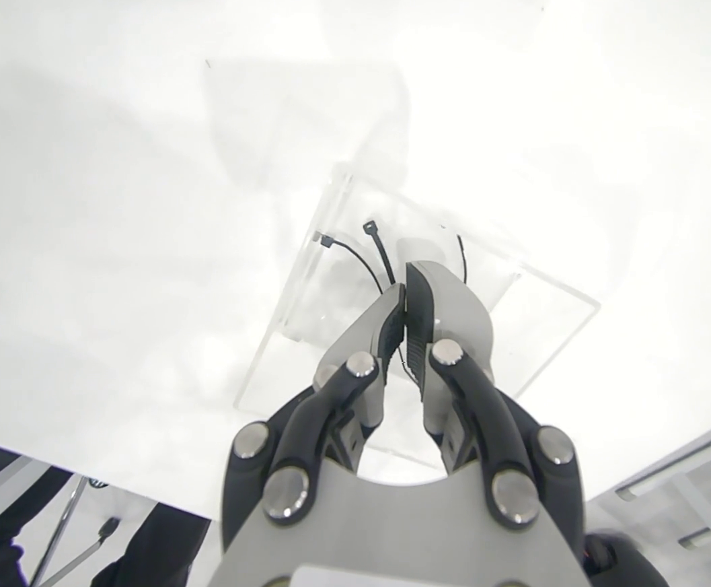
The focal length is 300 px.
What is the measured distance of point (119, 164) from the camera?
0.125 m

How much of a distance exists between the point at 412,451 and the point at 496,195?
161 mm

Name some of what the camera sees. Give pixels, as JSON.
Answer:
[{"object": "clear shallow tray", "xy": [323, 299]}]

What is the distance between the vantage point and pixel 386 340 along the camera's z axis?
0.100 metres

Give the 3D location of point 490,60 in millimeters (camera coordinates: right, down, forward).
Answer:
(47, -81, 94)

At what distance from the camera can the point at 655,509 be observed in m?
1.256

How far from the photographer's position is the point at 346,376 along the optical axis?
0.271 ft

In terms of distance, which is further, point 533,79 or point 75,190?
point 75,190

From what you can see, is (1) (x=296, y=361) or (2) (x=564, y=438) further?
(1) (x=296, y=361)

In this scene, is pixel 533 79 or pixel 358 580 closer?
pixel 358 580

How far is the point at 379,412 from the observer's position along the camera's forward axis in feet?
0.287

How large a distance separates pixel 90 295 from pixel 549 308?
0.693ft

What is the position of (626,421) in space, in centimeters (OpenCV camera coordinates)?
(17.1, 8.1, 16.7)

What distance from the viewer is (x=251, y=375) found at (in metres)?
0.169

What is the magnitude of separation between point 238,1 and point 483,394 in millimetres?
136

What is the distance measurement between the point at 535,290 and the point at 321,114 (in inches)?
4.70

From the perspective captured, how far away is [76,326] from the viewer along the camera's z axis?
6.33 inches

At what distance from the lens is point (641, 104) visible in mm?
93
